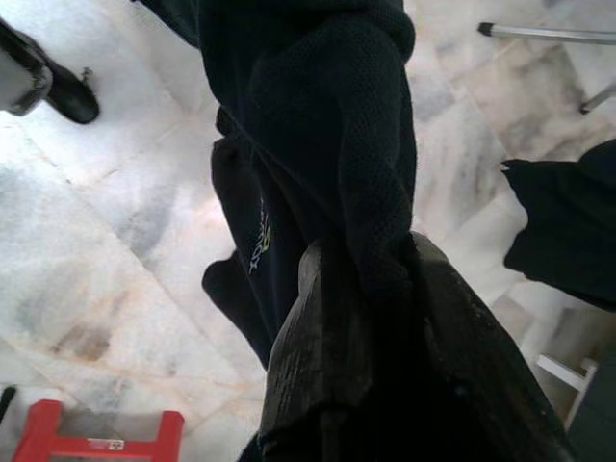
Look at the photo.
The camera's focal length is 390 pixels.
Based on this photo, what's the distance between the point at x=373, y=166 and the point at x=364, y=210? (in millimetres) Estimated: 8 mm.
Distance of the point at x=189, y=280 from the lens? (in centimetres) I'd estimate 86.8 cm.
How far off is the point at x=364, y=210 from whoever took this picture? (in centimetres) That's 6.9 cm.
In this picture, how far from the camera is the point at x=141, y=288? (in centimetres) Roughly 84.4 cm from the viewpoint.
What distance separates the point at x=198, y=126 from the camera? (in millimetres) Somewhere near 802 mm.
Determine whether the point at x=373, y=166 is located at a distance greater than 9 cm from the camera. no
